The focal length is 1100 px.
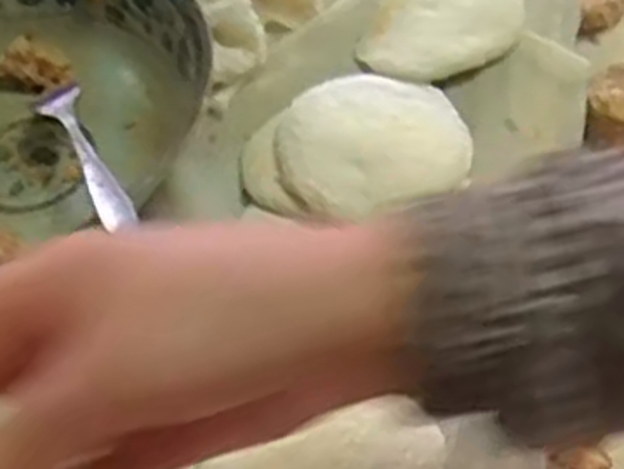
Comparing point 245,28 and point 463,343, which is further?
point 245,28

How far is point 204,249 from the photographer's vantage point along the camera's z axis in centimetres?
27.3

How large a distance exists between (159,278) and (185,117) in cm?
25.1

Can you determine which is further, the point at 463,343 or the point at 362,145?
the point at 362,145

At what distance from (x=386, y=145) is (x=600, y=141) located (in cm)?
11.8

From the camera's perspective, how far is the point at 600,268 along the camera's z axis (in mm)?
265

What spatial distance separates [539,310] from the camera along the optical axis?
0.27 m

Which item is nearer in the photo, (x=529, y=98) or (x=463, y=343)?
(x=463, y=343)

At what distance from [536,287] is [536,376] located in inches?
0.92

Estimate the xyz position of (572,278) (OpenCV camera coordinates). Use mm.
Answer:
(64, 11, 266)

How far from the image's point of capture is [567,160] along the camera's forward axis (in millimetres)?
295

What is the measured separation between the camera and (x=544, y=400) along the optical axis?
0.28 metres

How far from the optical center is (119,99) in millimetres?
546

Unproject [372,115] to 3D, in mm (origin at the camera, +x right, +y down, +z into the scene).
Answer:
(28, -54, 508)

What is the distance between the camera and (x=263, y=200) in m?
0.50

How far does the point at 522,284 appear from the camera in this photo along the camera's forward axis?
0.882ft

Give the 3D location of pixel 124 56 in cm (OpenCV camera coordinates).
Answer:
(-8.9, -8.5, 54.7)

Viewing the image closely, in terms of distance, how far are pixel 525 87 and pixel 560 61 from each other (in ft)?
0.08

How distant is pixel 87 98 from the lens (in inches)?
22.10

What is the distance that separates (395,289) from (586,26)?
376 mm

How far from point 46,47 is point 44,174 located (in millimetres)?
72
